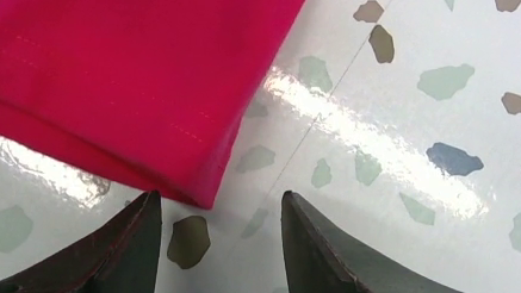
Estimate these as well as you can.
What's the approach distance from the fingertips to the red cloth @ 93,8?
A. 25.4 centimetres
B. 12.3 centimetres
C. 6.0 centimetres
C
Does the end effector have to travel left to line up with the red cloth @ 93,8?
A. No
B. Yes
B
